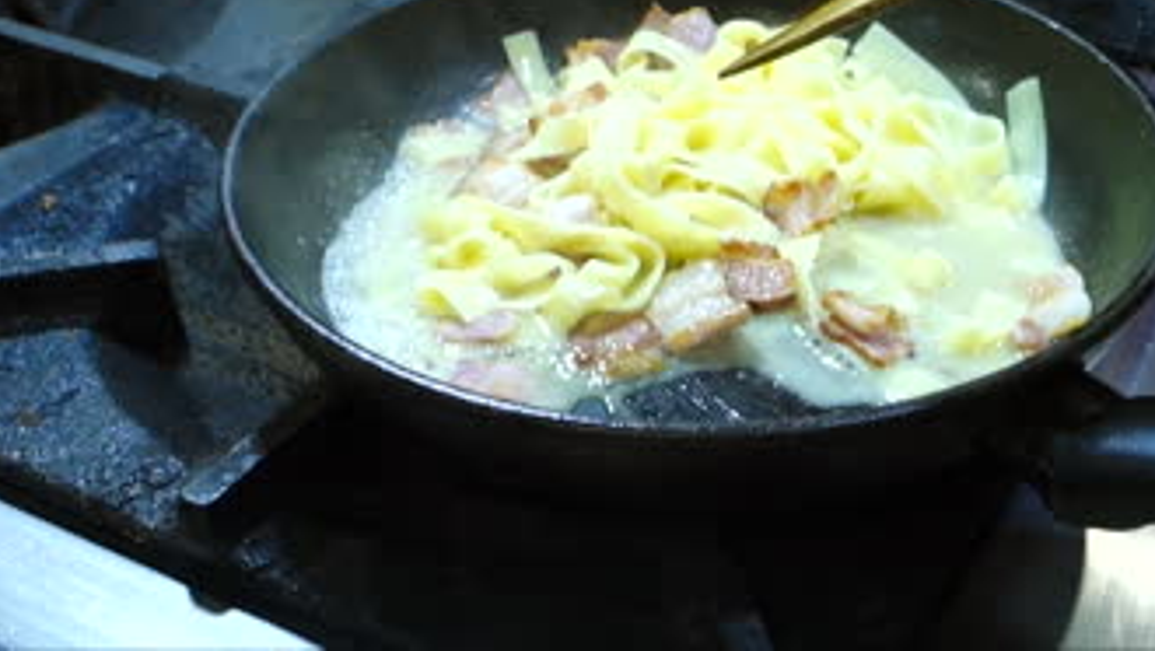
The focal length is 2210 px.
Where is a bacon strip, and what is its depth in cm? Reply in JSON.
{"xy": [694, 306], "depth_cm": 68.1}
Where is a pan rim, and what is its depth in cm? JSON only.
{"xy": [698, 432], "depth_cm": 56.8}
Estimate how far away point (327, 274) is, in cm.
71.5
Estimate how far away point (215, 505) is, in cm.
60.4
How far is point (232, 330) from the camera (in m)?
0.694
